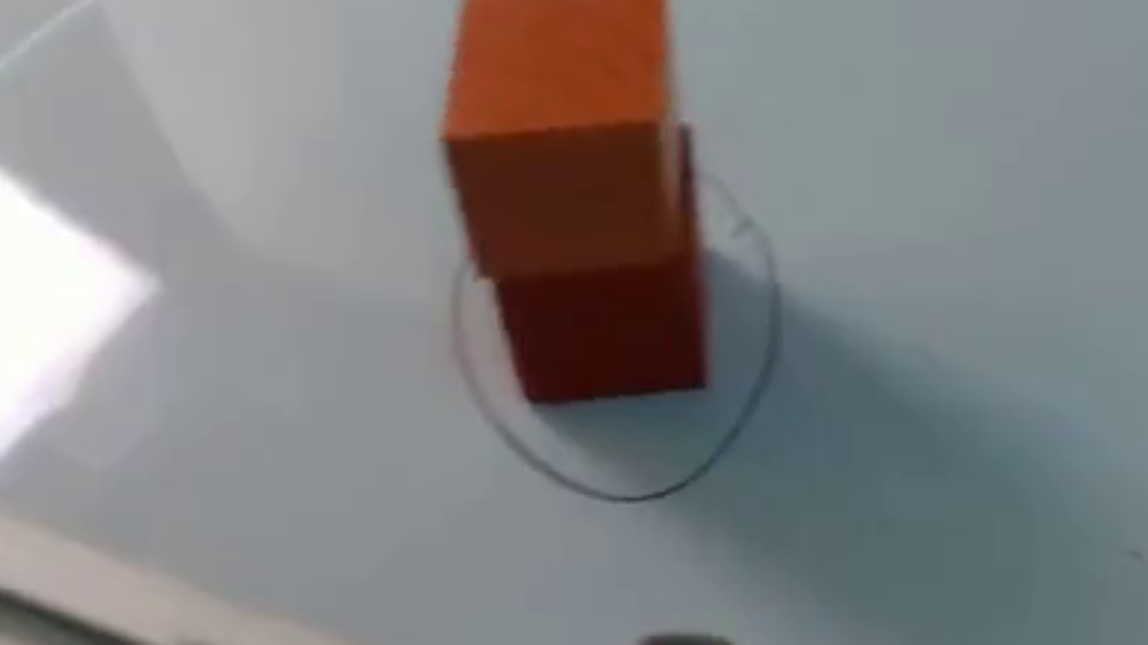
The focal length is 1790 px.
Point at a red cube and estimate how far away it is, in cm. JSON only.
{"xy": [604, 328], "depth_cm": 44.7}
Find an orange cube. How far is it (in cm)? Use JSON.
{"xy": [563, 104], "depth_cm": 39.8}
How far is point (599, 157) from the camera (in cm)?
39.9
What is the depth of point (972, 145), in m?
0.527
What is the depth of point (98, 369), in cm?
49.0
